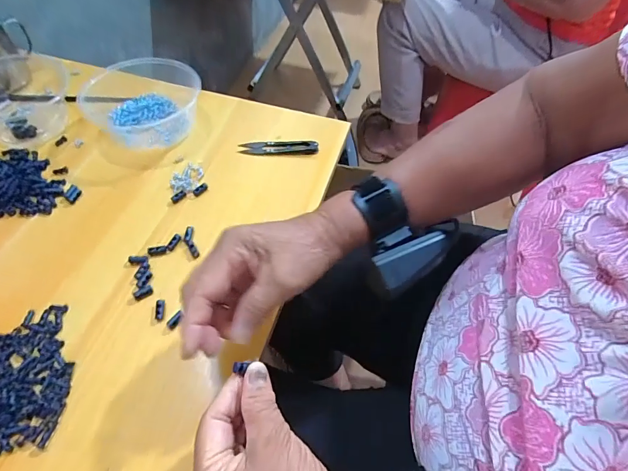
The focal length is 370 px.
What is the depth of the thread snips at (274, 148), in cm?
48.9
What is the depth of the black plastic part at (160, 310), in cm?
35.3
